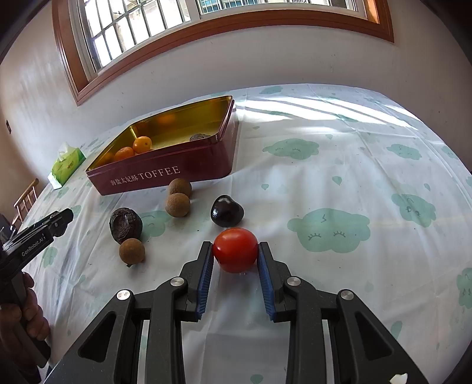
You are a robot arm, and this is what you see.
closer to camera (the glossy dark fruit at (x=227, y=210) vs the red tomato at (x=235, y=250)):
The red tomato
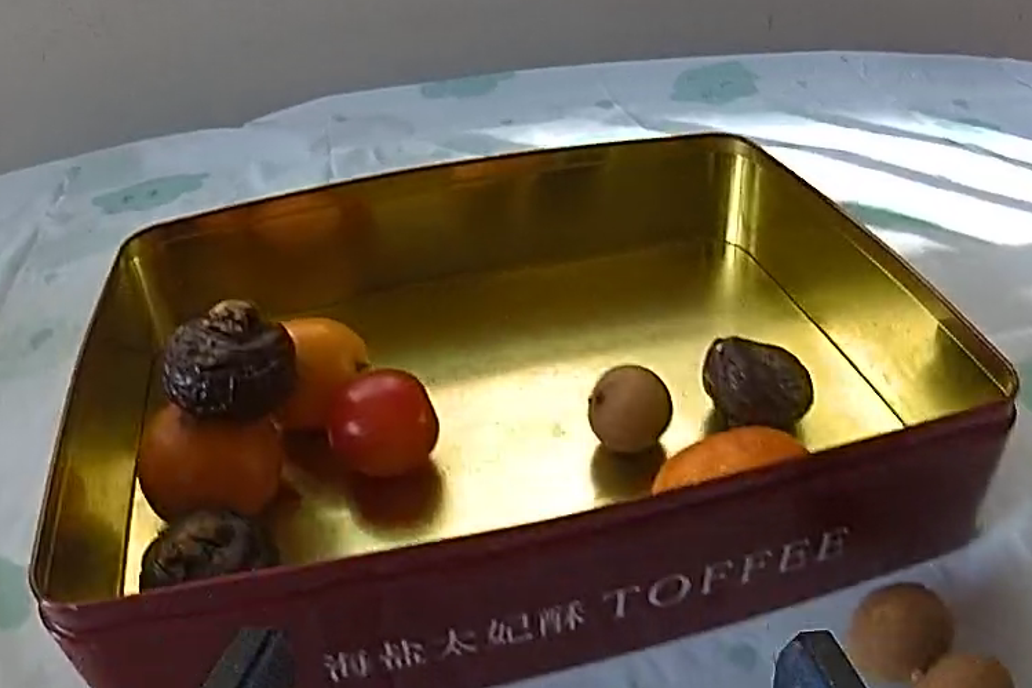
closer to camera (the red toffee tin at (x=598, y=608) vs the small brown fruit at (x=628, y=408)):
The red toffee tin
